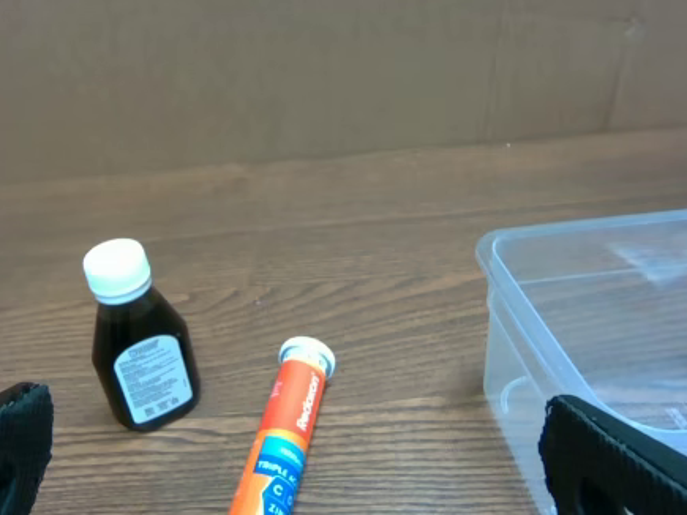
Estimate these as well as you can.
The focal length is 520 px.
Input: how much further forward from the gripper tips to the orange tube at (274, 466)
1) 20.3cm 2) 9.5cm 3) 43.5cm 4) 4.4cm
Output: 2
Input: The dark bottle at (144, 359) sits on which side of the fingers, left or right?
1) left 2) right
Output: 1
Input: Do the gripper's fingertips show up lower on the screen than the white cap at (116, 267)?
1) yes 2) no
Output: 1
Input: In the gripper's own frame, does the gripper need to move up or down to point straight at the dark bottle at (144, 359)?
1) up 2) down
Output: 2
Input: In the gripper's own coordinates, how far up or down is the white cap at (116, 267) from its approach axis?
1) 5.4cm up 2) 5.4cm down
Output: 2
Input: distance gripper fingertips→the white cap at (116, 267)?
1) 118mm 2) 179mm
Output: 2
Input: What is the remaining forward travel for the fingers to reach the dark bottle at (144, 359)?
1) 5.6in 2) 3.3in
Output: 1
